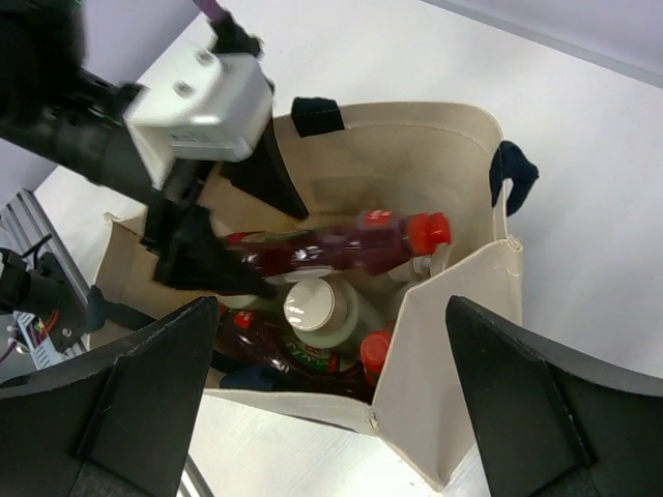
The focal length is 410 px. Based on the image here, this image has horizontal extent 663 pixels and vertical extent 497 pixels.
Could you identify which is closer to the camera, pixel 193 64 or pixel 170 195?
pixel 193 64

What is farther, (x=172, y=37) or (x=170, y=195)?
(x=172, y=37)

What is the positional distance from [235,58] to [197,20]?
786mm

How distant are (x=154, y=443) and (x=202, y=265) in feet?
0.53

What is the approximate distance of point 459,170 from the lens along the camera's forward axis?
1.111ft

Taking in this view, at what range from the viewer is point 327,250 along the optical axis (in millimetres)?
326

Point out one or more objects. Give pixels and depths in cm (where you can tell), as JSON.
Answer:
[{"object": "white cap", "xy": [311, 302], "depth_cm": 34.6}, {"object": "canvas bag", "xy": [445, 342]}, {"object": "red squeeze bottle", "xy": [333, 247], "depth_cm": 32.5}]

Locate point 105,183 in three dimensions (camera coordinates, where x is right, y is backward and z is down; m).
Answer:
(-0.133, -0.232, -0.040)

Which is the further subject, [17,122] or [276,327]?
[276,327]

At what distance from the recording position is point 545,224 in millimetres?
451

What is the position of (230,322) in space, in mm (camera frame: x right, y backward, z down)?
(-101, -390, 67)

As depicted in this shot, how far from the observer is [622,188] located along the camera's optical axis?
43.7cm

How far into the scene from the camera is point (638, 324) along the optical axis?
15.36 inches

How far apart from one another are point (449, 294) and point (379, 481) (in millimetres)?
288

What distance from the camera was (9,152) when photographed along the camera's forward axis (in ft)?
2.56

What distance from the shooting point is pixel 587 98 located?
0.48 metres

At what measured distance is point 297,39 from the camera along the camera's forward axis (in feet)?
2.29

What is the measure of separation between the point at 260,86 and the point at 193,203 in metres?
0.09
